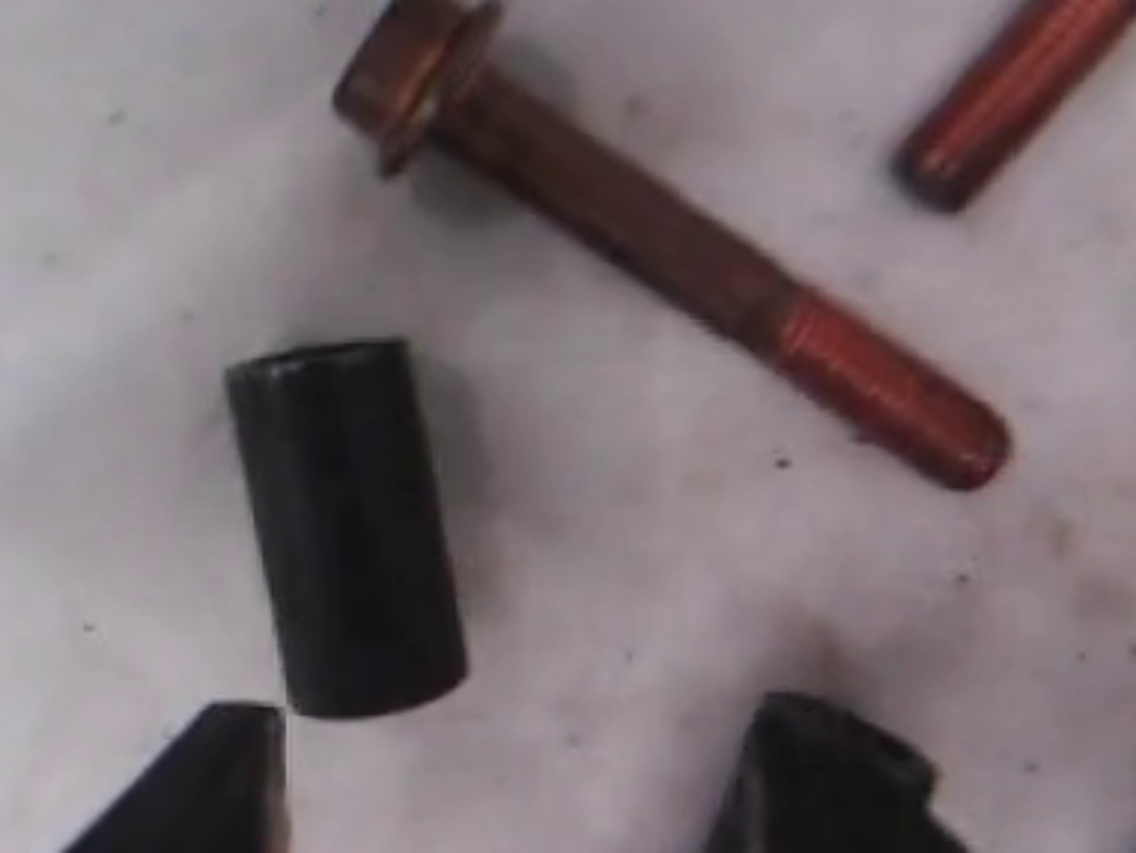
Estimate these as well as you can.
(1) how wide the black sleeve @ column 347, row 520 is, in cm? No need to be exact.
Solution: Approx. 2 cm.
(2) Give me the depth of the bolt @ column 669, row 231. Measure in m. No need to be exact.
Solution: Approx. 0.14 m.
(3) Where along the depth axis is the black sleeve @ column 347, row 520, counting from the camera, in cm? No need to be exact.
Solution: Approx. 14 cm.
